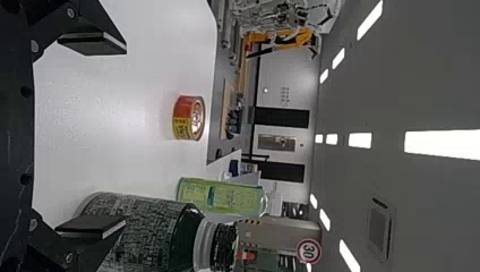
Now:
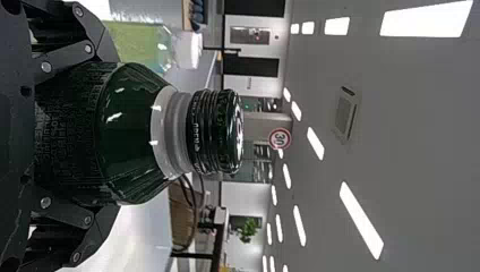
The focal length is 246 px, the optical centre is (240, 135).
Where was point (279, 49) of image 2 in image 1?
[304, 156]
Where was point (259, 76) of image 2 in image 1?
[286, 181]
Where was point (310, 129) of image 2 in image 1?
[342, 242]
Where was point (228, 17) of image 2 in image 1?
[257, 126]
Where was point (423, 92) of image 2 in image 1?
[465, 212]
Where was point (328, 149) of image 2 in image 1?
[365, 266]
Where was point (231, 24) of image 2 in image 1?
[259, 132]
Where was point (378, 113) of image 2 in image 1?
[418, 231]
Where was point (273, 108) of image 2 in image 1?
[299, 214]
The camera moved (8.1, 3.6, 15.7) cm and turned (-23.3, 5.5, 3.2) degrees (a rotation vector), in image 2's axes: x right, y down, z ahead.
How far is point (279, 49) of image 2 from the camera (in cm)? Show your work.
Match in image 1: (304, 156)
Lens distortion: small
Corrected for the turn = (304, 156) rotated by (23.3, -5.5, -3.2) degrees = (280, 51)
Disparity in y = 51 − 49 = 2 px, too small to triangulate
Depth by eye ≈ 1033.9 cm
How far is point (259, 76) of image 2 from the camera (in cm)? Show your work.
Match in image 1: (286, 181)
Lens distortion: small
Corrected for the turn = (286, 181) rotated by (23.3, -5.5, -3.2) degrees = (262, 78)
Disparity in x = 262 − 259 = 3 px, too small to triangulate
Depth by eye ≈ 1079.1 cm
